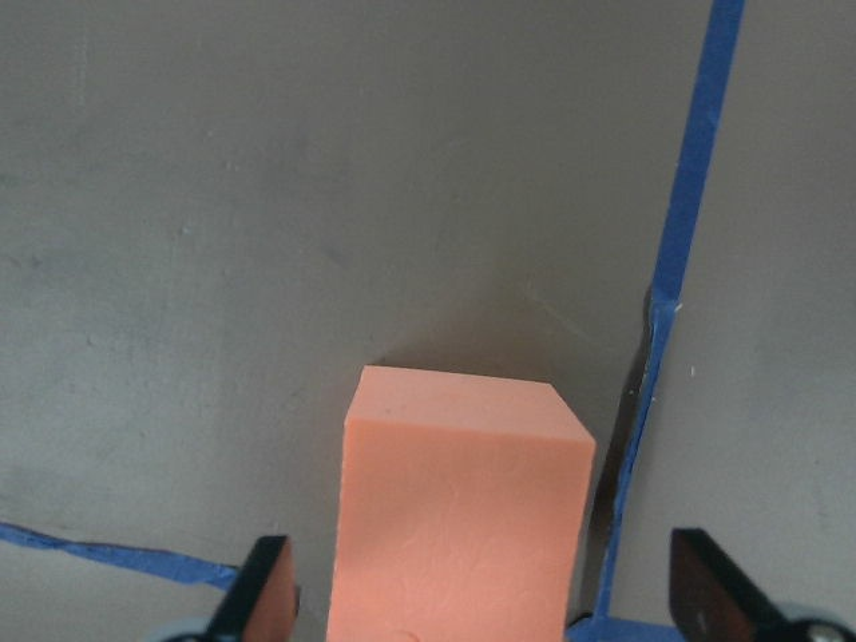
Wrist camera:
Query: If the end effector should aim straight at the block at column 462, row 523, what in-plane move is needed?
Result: 0.2 in to the left; 0.4 in up
